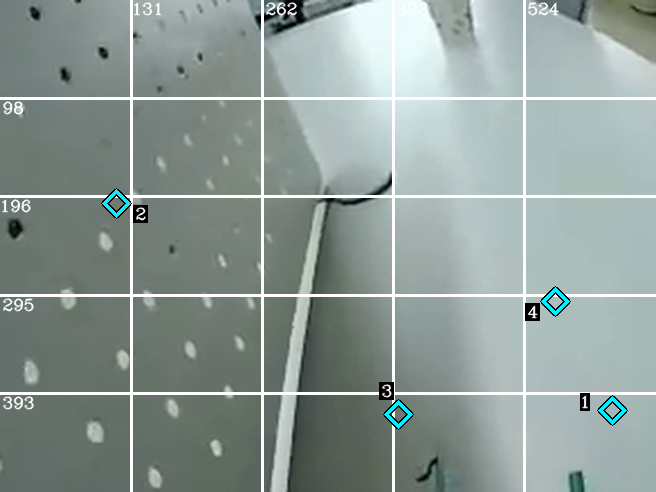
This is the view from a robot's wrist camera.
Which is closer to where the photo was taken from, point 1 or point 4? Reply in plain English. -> Point 1 is closer.
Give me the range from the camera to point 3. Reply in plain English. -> Estimated at 196 mm.
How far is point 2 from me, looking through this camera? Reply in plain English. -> 147 mm or so.
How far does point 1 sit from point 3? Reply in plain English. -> About 92 mm.
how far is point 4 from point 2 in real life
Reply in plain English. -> Around 194 mm, point to point.
